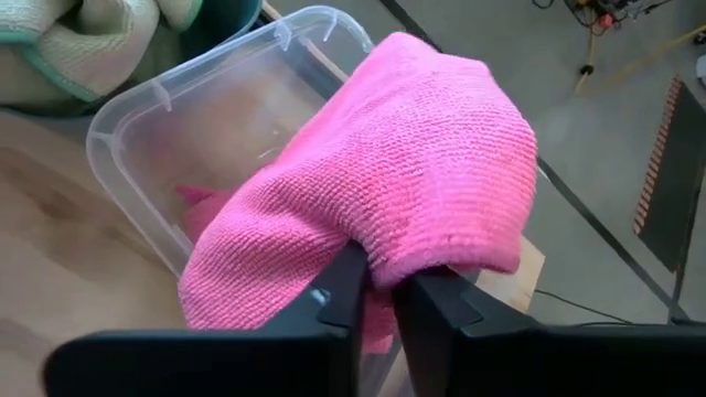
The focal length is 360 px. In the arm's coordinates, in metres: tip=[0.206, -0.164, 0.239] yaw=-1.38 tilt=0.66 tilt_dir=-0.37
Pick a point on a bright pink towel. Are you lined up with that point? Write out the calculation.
Bright pink towel: at (375, 175)
Going straight down, the gripper lands at: (386, 257)
Offset right in the picture ≈ -0.010 m
Offset up in the picture ≈ 0.022 m
Picture right, in the arm's axes = (cos(yaw), sin(yaw)) = (cos(-1.38), sin(-1.38)) = (0.190, -0.982)
Picture up, in the arm's axes = (-sin(yaw), cos(yaw)) = (0.982, 0.190)
Move = offset right × picture right + offset up × picture up = -0.010 × (0.190, -0.982) + 0.022 × (0.982, 0.190) = (0.020, 0.014) m
Target = tip + move = (0.206, -0.164) + (0.020, 0.014) = (0.226, -0.150) m
Length of the move = √(0.020² + 0.014²) = 0.024 m
Lined up (within 0.02 m)? 0.024 ≥ 0.02, so no
